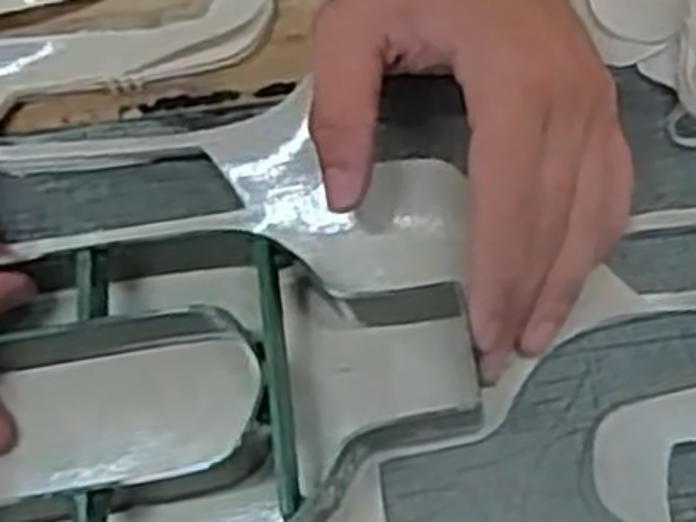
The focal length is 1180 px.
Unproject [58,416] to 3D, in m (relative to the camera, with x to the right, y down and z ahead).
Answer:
(-0.094, 0.051, 0.413)

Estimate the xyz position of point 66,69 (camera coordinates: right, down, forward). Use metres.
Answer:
(-0.107, -0.074, 0.471)

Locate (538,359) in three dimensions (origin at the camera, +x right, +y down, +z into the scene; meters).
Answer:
(0.063, 0.033, 0.390)

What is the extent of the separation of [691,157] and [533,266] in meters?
0.09

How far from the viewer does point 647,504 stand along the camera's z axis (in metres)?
0.37

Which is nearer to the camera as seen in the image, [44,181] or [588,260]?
[588,260]

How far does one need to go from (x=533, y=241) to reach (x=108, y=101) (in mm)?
184

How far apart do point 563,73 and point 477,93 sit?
0.094 feet

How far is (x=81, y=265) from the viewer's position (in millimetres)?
395

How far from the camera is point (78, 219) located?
1.456ft

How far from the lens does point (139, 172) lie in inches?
17.49

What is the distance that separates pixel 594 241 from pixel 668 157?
0.06 m

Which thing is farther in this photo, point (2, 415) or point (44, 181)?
point (44, 181)

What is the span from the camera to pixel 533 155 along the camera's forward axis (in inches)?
14.46

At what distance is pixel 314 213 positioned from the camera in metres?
0.42

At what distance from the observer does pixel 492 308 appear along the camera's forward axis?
36.7 centimetres

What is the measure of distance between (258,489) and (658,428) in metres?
0.13

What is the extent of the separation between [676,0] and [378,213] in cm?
14.4

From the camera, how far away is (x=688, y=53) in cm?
41.1

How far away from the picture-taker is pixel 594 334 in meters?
0.40
